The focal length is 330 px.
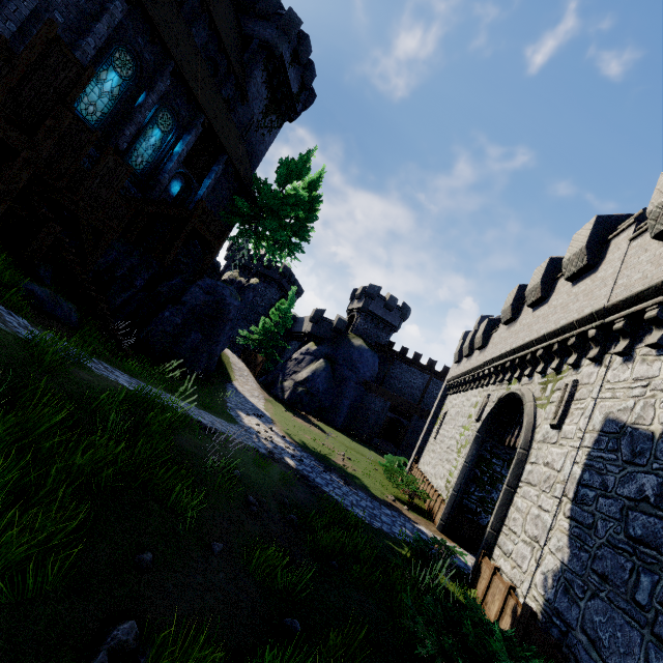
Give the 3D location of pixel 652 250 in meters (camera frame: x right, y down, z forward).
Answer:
(7.64, -1.94, 7.89)

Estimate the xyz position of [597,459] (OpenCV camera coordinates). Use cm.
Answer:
(583, 281, 728)

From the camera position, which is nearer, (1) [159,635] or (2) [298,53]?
(1) [159,635]

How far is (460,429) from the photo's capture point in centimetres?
1906

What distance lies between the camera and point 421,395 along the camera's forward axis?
42.2 metres

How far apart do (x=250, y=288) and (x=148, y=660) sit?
2552 cm

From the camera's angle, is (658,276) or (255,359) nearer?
(658,276)

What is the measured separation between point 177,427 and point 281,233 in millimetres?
18480

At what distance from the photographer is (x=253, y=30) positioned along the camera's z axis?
26.4m

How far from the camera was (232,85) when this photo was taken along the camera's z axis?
23984mm

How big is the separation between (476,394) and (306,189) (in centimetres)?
2272

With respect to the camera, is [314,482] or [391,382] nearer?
[314,482]

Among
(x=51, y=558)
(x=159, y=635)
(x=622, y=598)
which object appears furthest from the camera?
(x=622, y=598)

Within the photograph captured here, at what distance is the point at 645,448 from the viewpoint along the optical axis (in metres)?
6.18

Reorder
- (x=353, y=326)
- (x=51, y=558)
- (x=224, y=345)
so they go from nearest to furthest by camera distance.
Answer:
1. (x=51, y=558)
2. (x=224, y=345)
3. (x=353, y=326)

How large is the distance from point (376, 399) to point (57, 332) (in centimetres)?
3091

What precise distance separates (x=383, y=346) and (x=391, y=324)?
324 cm

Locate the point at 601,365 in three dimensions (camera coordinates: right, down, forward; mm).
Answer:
(7034, 878, 8641)

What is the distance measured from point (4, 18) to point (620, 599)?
21442mm

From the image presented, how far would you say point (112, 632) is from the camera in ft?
10.2

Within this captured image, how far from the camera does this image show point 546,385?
36.4 ft

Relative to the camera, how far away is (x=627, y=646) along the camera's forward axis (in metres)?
4.91

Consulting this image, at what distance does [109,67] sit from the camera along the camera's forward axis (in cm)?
1420
